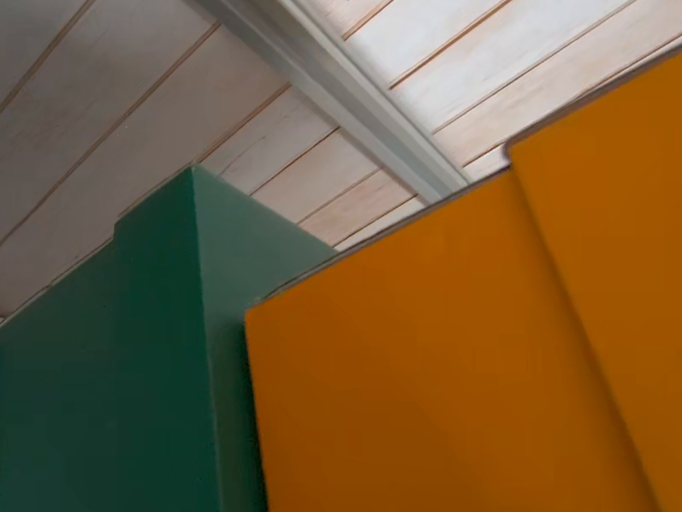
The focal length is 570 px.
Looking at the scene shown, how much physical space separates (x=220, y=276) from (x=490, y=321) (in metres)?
0.078

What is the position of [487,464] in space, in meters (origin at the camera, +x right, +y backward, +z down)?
(0.025, -0.111, 0.035)

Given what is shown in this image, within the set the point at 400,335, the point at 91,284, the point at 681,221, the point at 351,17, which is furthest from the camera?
the point at 351,17

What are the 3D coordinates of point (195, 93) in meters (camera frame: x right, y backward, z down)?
(-0.101, -0.376, -0.103)

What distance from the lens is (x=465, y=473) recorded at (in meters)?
0.112

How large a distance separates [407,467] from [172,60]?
0.987ft

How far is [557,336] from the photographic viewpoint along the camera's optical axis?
0.360 ft

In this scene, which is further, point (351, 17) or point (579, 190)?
point (351, 17)

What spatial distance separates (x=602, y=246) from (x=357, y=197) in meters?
0.436

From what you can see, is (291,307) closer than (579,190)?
No

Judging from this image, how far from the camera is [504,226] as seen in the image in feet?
0.395

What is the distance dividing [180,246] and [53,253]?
354 millimetres

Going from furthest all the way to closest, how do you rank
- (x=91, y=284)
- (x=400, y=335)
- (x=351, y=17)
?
(x=351, y=17) → (x=91, y=284) → (x=400, y=335)

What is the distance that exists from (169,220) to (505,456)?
0.112 meters

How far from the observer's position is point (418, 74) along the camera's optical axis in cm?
43.0

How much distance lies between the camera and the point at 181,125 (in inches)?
15.57

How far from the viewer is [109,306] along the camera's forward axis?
177mm

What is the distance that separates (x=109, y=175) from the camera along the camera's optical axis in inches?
16.16

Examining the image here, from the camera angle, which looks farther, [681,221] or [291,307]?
[291,307]

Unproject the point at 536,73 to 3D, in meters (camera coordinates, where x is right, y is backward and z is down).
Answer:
(0.142, -0.469, -0.131)

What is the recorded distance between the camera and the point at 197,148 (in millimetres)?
421

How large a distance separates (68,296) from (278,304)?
9.5cm

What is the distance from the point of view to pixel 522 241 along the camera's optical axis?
118 millimetres
